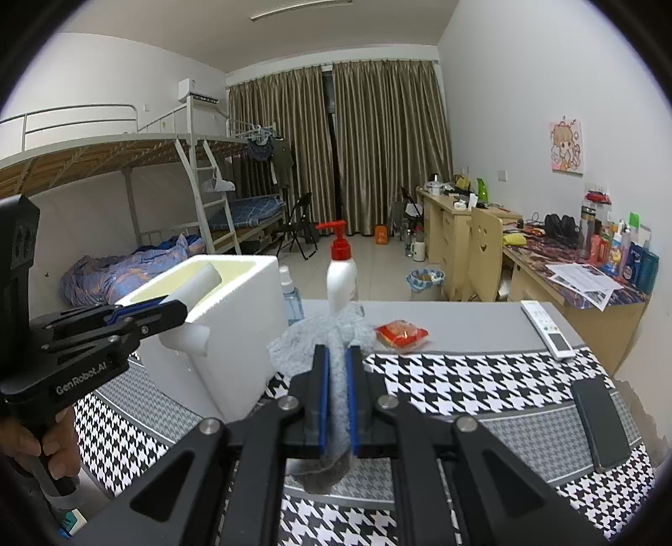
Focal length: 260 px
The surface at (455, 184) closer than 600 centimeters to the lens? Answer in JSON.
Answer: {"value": true}
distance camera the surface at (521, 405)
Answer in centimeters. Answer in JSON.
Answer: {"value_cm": 25.1}
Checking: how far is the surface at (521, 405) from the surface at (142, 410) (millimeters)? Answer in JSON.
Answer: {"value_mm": 548}
